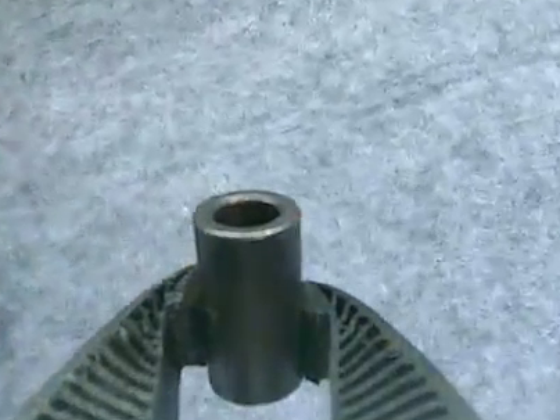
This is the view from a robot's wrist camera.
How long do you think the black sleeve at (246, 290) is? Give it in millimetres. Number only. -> 38
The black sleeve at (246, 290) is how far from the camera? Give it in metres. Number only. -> 0.106
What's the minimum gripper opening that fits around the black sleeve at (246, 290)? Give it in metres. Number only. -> 0.021
